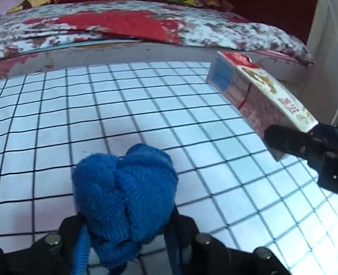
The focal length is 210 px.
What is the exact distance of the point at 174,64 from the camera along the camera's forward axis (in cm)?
46.8

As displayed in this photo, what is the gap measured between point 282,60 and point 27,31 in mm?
894

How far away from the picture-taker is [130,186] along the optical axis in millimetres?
80

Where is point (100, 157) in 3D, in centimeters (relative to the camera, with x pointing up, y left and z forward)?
(-0.9, 3.0, 8.6)

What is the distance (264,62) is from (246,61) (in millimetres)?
626

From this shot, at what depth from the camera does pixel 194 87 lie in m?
0.39

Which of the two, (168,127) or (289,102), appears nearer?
(289,102)

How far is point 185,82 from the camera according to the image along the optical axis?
1.320 ft

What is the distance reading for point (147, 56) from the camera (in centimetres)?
50.3

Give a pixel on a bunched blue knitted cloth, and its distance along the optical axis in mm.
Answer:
(123, 198), 79 mm

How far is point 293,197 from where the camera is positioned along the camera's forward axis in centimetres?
22.9

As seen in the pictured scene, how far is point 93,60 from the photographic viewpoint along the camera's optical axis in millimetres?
449

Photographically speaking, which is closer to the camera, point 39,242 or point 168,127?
point 39,242

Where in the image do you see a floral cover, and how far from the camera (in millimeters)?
[100, 31], 431 millimeters

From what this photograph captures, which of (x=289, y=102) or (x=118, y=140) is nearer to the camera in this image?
(x=289, y=102)

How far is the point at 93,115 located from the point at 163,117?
0.10 metres

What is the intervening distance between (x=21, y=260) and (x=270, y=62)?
34.44 inches

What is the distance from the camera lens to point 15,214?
0.15 m

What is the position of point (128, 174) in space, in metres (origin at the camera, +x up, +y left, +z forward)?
(-0.015, 0.016, 0.083)

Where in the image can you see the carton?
[256,92]
